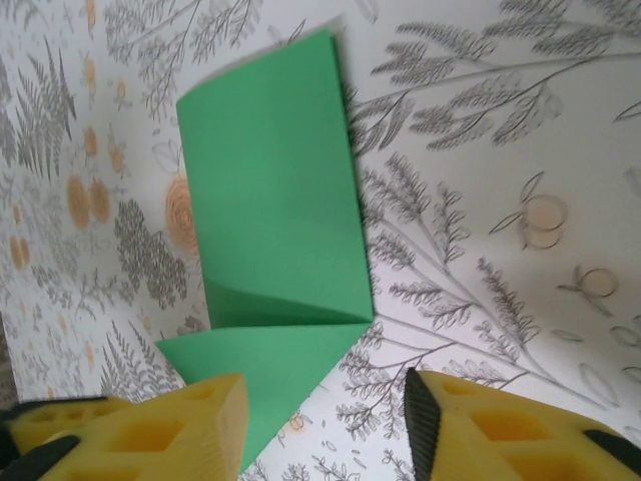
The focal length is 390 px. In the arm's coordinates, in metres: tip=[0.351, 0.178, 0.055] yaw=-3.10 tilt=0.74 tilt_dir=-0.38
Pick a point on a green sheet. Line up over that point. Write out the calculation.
Green sheet: at (263, 129)
Where the gripper would land: (413, 332)
Gap right in the picture ≈ -0.060 m
Gap up in the picture ≈ 0.069 m
Picture right, in the arm's axes = (cos(yaw), sin(yaw)) = (cos(-3.10), sin(-3.10)) = (-0.999, -0.042)
Picture up, in the arm's axes = (-sin(yaw), cos(yaw)) = (0.042, -0.999)
Move = gap right · picture right + gap up · picture up = -0.060 · (-0.999, -0.042) + 0.069 · (0.042, -0.999) = (0.063, -0.066) m
Target = tip + move = (0.351, 0.178) + (0.063, -0.066) = (0.414, 0.112) m
Distance to move = √(0.063² + (-0.066)²) = 0.091 m
Lined up already (within 0.02 m)? 0.091 ≥ 0.02, so no
